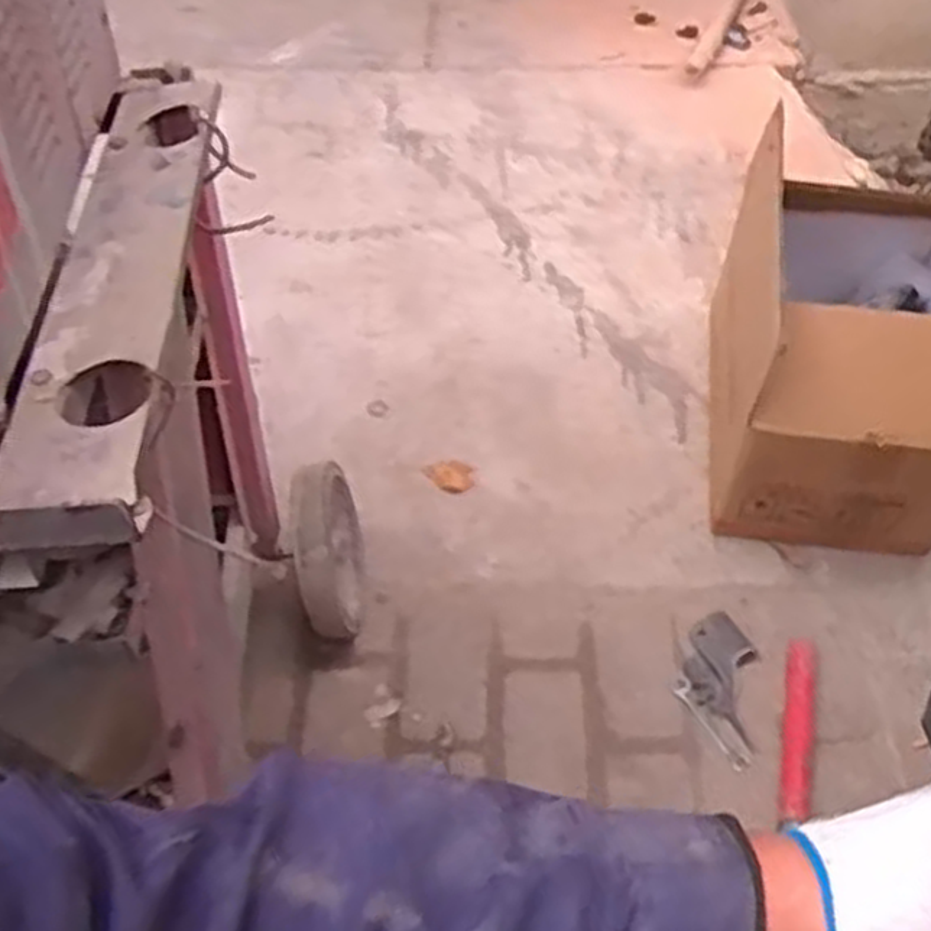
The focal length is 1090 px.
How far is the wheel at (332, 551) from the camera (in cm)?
115.4
